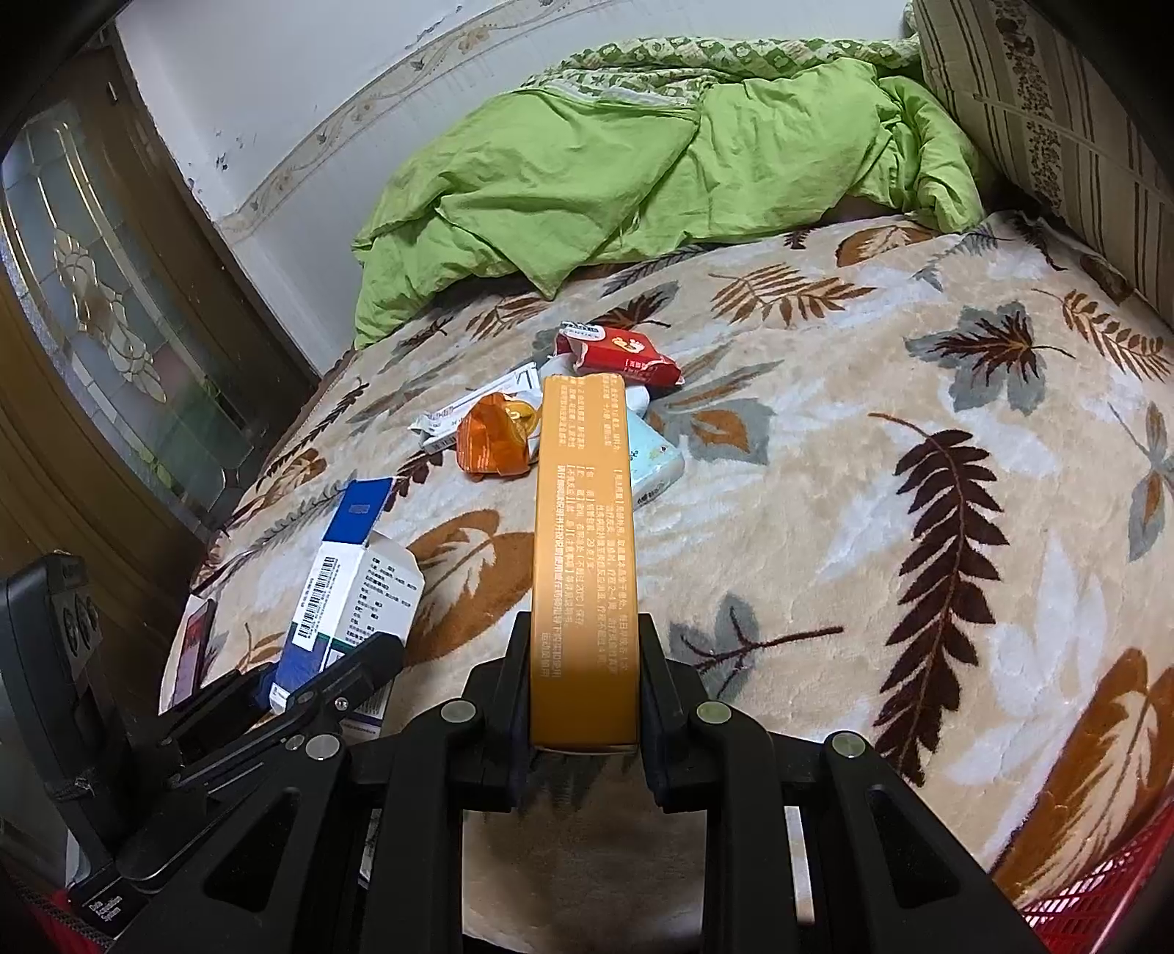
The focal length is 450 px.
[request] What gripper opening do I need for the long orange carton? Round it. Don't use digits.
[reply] Two centimetres
